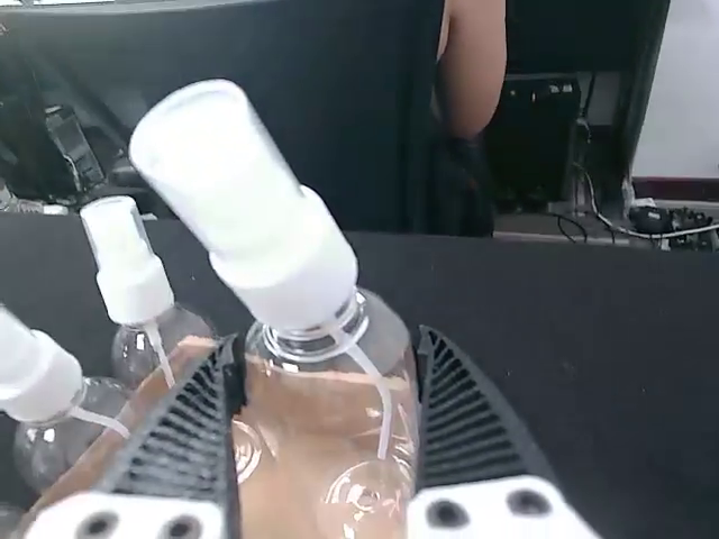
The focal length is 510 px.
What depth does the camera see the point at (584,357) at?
285 mm.
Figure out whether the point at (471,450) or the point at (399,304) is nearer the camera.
The point at (471,450).
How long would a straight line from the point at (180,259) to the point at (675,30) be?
1249 mm.
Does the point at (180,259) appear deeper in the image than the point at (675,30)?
No.
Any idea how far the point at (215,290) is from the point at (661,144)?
1332 mm.
